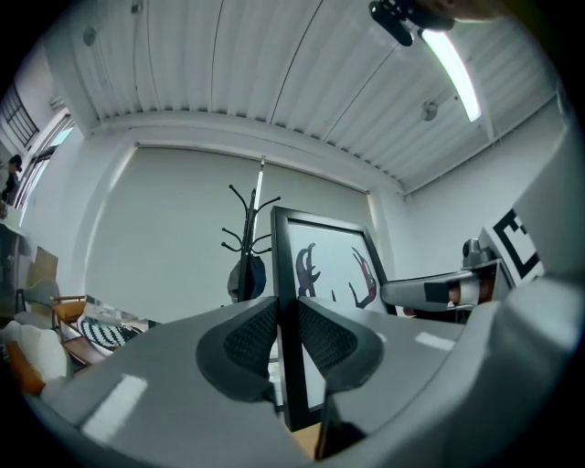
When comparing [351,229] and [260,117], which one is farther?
[260,117]

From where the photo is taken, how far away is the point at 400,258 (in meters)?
1.635

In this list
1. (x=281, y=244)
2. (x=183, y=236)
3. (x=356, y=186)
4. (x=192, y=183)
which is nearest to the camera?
(x=281, y=244)

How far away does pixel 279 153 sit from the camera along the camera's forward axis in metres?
1.517

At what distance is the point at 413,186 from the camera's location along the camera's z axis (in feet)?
6.611

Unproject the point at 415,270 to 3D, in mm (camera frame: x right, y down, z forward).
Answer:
(2010, 610, 1707)

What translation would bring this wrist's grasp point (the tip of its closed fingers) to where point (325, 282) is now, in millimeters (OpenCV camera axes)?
(29, -2, 23)

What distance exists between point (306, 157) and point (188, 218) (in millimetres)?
1501

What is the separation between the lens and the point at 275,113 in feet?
4.272

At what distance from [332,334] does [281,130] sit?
6.242ft

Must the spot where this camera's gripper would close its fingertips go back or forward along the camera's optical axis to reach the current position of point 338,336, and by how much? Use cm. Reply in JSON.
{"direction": "back", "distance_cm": 4.8}

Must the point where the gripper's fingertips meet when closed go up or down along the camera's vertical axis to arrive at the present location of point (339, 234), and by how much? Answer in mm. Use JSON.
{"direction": "up", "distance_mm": 50}

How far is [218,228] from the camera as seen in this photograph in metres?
1.163

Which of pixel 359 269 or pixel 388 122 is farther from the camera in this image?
pixel 388 122

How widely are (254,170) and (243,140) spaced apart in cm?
39.1

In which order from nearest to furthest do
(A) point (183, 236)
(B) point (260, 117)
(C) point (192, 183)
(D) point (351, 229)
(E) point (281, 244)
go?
(E) point (281, 244) → (D) point (351, 229) → (A) point (183, 236) → (C) point (192, 183) → (B) point (260, 117)

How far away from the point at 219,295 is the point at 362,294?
1180 millimetres

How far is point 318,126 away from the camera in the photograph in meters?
1.449

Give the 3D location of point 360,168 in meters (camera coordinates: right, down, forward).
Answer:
(1.038, -0.927, 1.779)

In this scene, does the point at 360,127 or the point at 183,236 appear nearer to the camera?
the point at 183,236

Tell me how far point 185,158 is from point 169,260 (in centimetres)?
112.6

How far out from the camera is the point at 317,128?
147.4cm

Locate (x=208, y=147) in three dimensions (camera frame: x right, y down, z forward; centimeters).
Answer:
(-93.7, -98.5, 132.5)

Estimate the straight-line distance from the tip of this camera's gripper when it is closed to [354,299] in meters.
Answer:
0.070

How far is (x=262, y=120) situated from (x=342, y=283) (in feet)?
6.298

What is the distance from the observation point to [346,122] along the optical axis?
4.405ft

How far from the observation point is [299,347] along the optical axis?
95mm
